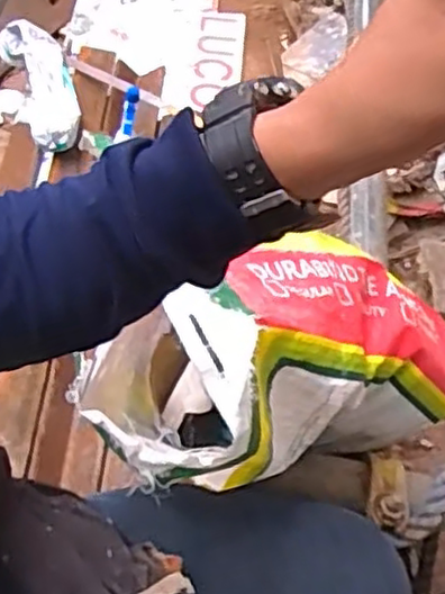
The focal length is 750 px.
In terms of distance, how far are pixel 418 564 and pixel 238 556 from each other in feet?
1.30

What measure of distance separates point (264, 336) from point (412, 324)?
24.2 cm

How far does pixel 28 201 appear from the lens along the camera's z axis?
38.5 cm

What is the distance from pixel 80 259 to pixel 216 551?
345mm

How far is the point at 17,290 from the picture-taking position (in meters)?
0.38

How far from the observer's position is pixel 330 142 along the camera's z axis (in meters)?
0.31

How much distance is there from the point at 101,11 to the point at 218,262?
144.9 cm

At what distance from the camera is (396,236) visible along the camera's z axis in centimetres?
138.6

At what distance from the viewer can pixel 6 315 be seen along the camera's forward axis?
382 millimetres

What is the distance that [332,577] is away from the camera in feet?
2.15

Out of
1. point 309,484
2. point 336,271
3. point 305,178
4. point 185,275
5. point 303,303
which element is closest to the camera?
point 305,178

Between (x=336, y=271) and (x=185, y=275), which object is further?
(x=336, y=271)

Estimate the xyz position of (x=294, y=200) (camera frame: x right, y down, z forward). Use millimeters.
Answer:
(32, -44, 334)

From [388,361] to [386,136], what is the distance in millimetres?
470

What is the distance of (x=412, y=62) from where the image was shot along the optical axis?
284mm

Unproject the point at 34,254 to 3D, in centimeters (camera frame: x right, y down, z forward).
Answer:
(-9.5, -2.2, 37.2)

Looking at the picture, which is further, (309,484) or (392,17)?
(309,484)

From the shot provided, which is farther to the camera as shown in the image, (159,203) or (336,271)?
(336,271)

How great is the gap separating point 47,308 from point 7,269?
0.03 m

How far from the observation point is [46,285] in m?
0.38

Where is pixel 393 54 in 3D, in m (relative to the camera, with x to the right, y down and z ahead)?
(0.066, -0.094, 0.286)

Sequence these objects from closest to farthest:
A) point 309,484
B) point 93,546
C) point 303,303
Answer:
point 93,546 < point 303,303 < point 309,484

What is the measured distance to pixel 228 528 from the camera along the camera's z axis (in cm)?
64.2
